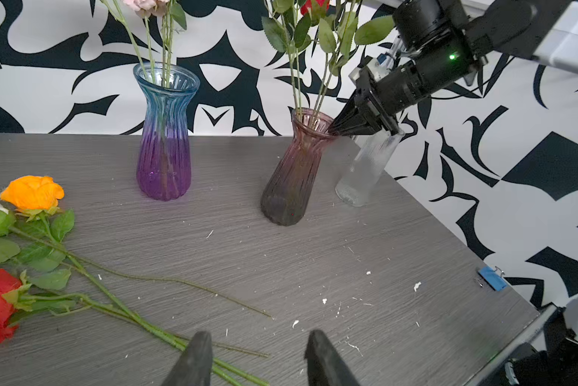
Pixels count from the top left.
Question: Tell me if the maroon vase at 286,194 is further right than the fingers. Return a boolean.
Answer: true

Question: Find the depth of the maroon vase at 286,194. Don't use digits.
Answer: five hundred sixteen millimetres

